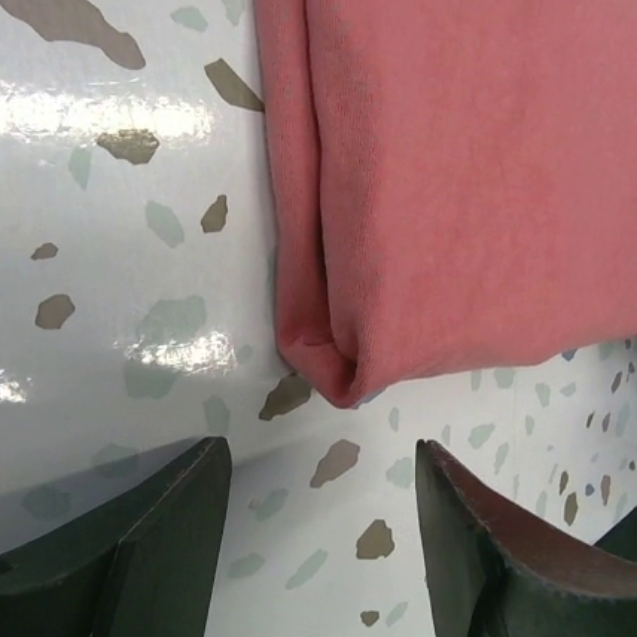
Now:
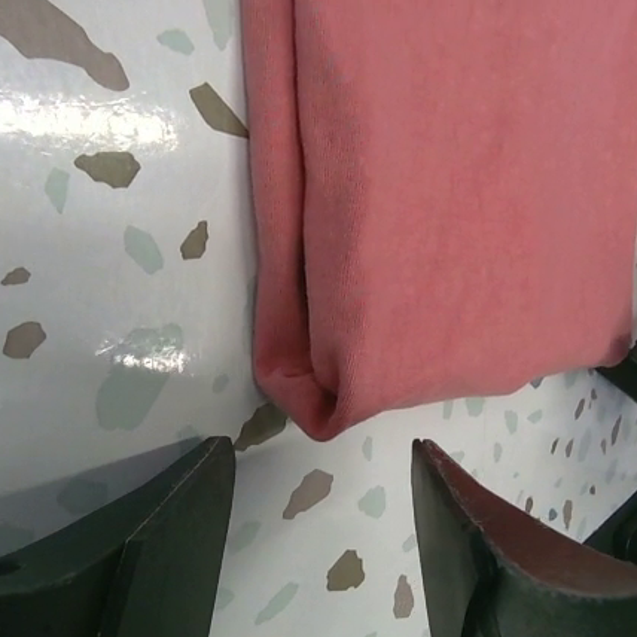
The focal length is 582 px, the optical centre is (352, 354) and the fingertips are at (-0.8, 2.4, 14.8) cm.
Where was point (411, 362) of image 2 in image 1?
[431, 329]
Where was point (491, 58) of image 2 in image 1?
[511, 21]
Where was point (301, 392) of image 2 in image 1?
[322, 360]
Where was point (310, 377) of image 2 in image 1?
[331, 346]
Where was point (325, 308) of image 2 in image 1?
[342, 277]
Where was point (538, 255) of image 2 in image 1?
[565, 223]
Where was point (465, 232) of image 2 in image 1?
[486, 200]
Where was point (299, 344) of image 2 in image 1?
[320, 314]
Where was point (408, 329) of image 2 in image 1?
[428, 297]
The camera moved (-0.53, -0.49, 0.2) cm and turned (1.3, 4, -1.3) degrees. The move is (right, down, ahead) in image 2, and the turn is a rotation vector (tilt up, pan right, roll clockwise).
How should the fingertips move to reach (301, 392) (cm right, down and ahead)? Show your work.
In image 1: (322, 360)
Lens distortion: small
Corrected for the turn = (322, 360) rotated by (-1.3, -4, 1.3) degrees = (281, 372)
Parallax in x = 281 - 301 = -20 px
Pixels from centre = 281 - 352 = -71 px
Depth = (focal length × move right - pixels from centre × move ahead) / parallax = (582 × (-0.53) - (-71) × 0.2) / (-20) = (-308.46 - (-14.2)) / (-20) = -294.26 / (-20) = 14.7 cm
Right of the camera = (x - centre x) × depth / focal length = (301 - 352) × 14.7 / 582 = -1.3 cm
Down from the camera = (y - centre y) × depth / focal length = (392 - 354) × 14.7 / 582 = 1.0 cm
From the fingertips = (right, down, depth) - fingertips = (-1.3, 1.0, 14.7) - (-0.8, 2.4, 14.8) = (-0.5, -1.4, -0.1) cm
Between the fingers? maybe
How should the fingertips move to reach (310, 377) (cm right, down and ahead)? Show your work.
In image 1: (331, 346)
Lens distortion: small
Corrected for the turn = (331, 346) rotated by (-1.3, -4, 1.3) degrees = (290, 358)
Parallax in x = 290 - 310 = -20 px
Pixels from centre = 290 - 352 = -62 px
Depth = (focal length × move right - pixels from centre × move ahead) / parallax = (582 × (-0.53) - (-62) × 0.2) / (-20) = (-308.46 - (-12.4)) / (-20) = -296.06 / (-20) = 14.8 cm
Right of the camera = (x - centre x) × depth / focal length = (310 - 352) × 14.8 / 582 = -1.1 cm
Down from the camera = (y - centre y) × depth / focal length = (377 - 354) × 14.8 / 582 = 0.6 cm
From the fingertips = (right, down, depth) - fingertips = (-1.1, 0.6, 14.8) - (-0.8, 2.4, 14.8) = (-0.3, -1.8, 0.0) cm
Between the fingers? maybe
